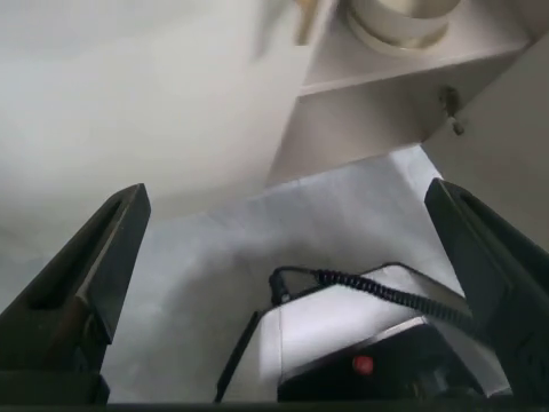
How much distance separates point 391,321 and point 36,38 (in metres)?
0.533

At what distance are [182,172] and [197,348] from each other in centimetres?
40.2

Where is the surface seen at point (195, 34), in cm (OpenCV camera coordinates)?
(-5.0, -10.7, 23.3)

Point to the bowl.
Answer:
[399, 17]

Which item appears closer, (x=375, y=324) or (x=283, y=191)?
(x=375, y=324)

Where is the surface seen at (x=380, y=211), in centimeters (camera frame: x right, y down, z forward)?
(23.0, 1.1, 82.2)

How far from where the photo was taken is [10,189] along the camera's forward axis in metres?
0.320

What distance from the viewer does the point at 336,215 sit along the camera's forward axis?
31.22 inches

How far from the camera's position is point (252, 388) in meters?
0.489

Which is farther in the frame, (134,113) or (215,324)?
(215,324)

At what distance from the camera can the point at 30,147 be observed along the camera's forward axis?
27.4 centimetres

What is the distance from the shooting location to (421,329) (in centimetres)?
55.1

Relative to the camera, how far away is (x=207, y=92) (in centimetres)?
30.0

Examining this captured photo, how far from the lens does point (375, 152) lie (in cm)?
70.6

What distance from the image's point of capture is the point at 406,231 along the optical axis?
837 millimetres

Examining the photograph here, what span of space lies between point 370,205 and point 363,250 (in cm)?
9.8

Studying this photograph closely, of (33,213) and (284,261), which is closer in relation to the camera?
(33,213)

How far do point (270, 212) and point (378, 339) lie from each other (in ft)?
1.068
